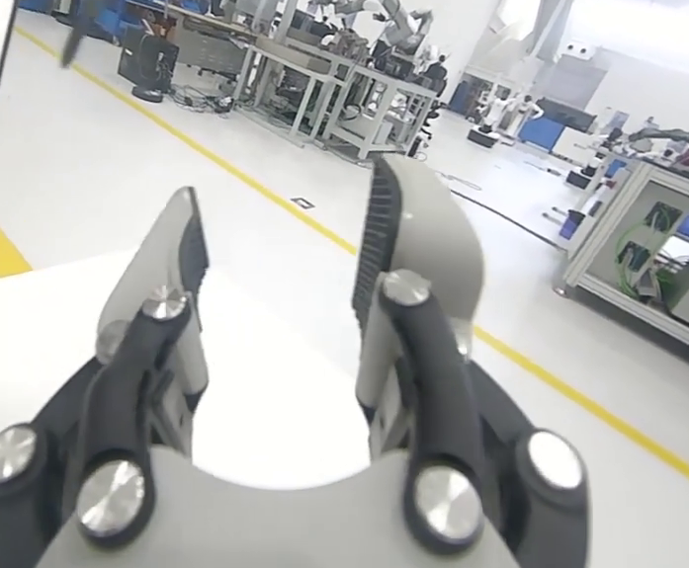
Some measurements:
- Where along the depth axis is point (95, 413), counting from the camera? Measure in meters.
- From the lens, point (95, 413) is about 0.07 m away.
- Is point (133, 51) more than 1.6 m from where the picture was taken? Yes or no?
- Yes.
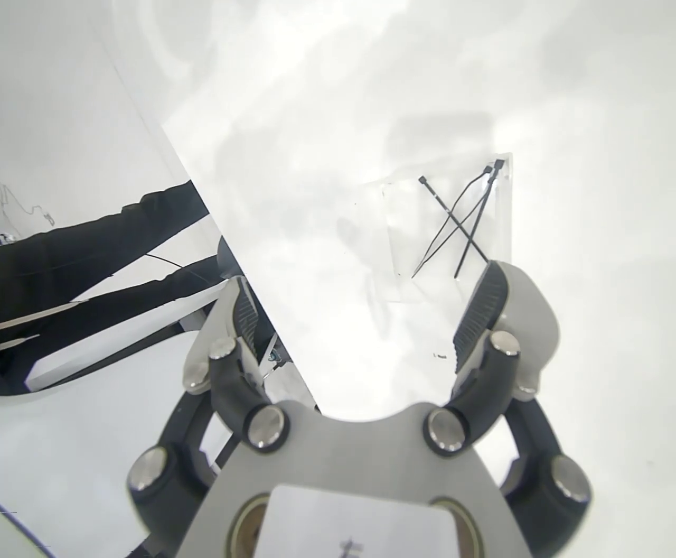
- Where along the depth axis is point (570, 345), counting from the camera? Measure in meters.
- From the lens, point (570, 345) is about 0.17 m away.
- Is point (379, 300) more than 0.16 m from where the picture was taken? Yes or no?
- Yes.
